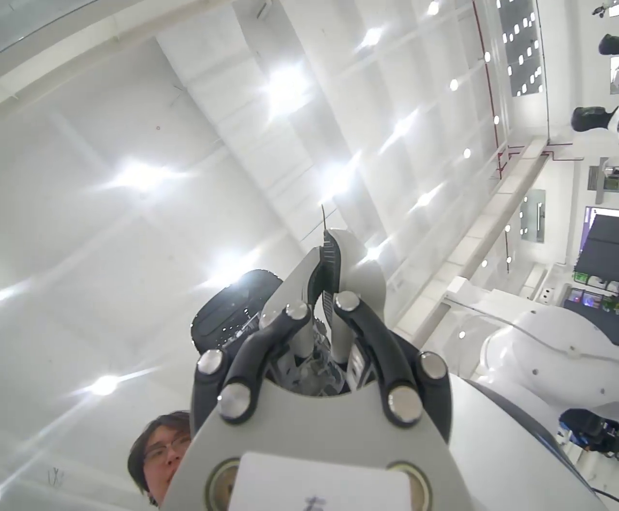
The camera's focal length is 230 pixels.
For this photo, is pixel (482, 82) or pixel (390, 16) closer to the camera? Tell me briefly.
Pixel (390, 16) is the nearer one.
For this photo, is pixel (309, 165) or pixel (410, 392) closer to the camera? Tell me briefly.
Pixel (410, 392) is the nearer one.
For this photo, is pixel (508, 150) or pixel (322, 92) closer to the camera? Tell me briefly.
Pixel (322, 92) is the nearer one.
Find the depth of pixel (296, 103). Tell me briefly.
Close to 2.60 metres.
